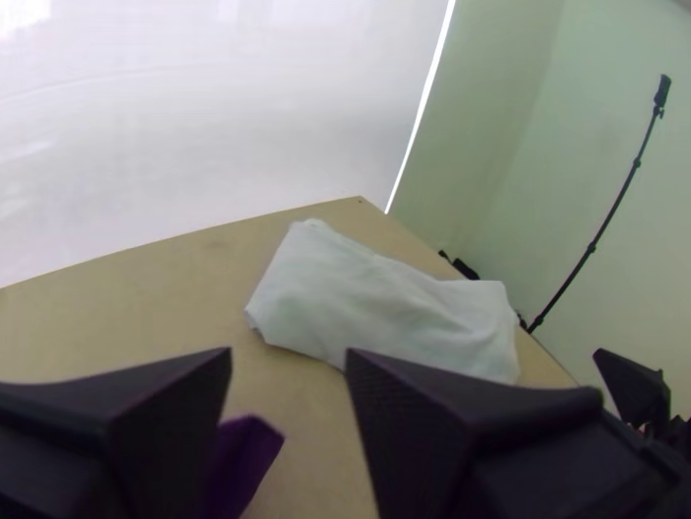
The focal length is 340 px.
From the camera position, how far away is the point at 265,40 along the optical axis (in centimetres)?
44.1

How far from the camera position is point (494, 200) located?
170.3 centimetres

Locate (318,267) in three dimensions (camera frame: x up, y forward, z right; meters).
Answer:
(-0.008, 0.349, -0.028)

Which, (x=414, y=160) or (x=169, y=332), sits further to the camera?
(x=414, y=160)

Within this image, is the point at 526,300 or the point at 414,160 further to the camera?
the point at 526,300

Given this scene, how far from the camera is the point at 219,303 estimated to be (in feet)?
1.147

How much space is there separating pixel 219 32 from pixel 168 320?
1.310ft

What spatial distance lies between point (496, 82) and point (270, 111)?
2.905ft

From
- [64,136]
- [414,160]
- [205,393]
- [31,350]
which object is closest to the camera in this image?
[205,393]

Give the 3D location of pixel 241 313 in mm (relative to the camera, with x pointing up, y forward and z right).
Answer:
(-58, 348, -110)

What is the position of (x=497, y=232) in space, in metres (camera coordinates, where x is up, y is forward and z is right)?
(0.148, 1.755, 0.845)

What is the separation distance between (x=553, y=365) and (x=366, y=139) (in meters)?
0.594

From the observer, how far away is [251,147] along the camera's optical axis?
0.553 meters

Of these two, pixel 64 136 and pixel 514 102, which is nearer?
pixel 64 136

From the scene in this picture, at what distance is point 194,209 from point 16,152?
323 millimetres

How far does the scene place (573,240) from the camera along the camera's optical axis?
1.435 meters

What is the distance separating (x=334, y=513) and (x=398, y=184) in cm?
86.0

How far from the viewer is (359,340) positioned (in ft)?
1.057

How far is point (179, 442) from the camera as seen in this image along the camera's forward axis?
59 mm

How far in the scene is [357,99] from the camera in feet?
2.142

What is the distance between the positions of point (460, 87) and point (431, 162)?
25.6 centimetres

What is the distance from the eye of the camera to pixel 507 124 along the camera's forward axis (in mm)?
1254

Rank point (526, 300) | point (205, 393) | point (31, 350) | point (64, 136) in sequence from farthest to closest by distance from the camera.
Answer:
point (526, 300) > point (64, 136) > point (31, 350) > point (205, 393)
